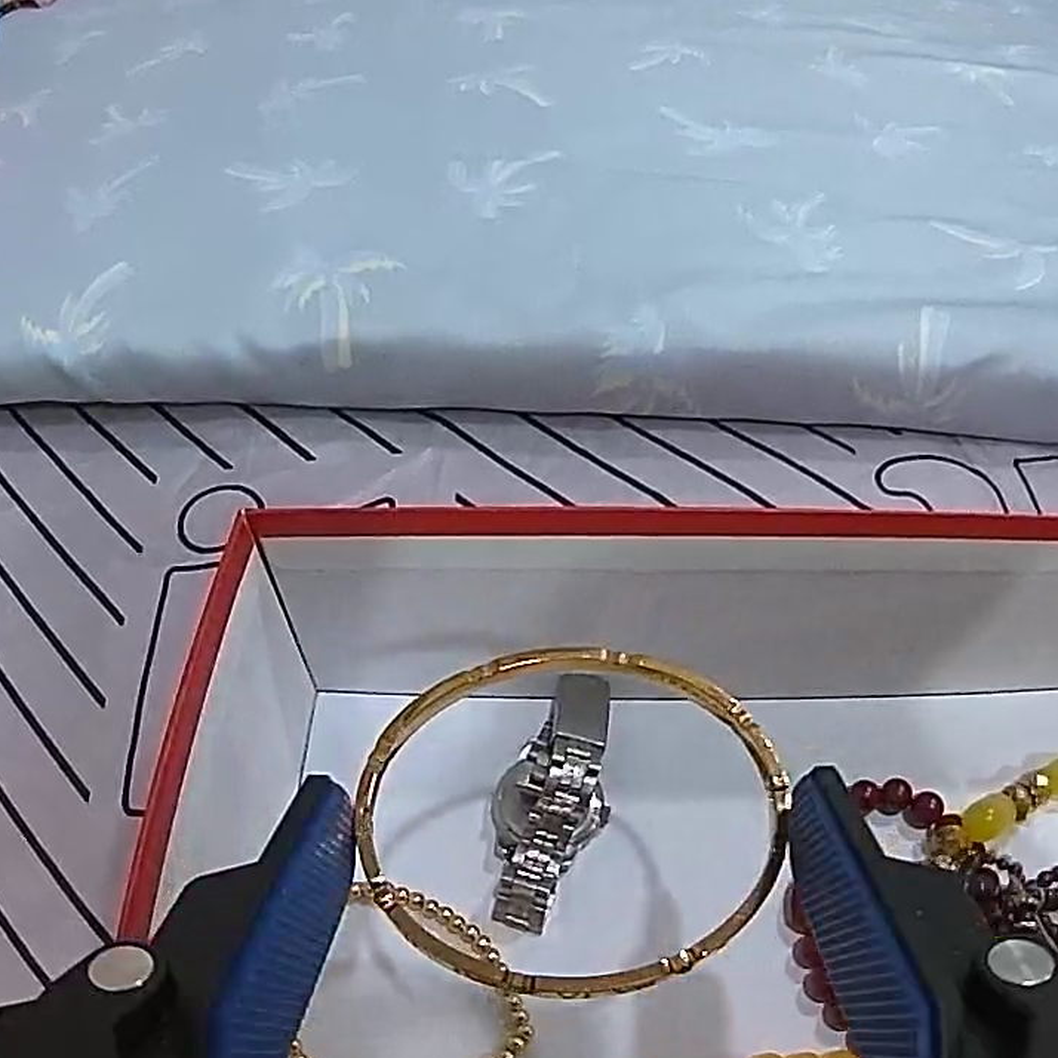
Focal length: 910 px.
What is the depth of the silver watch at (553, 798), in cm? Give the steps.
Real size ≈ 4.9 cm
Endpoints: (494, 898), (608, 706)
Size in pixels = √((608 - 494)² + (898 - 706)²) = 223 px
Depth = focal length · real size / size in pixels = 910 · 4.9 / 223 = 20.0 cm
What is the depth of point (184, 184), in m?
0.307
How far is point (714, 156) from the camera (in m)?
0.321
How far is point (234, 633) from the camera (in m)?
0.161
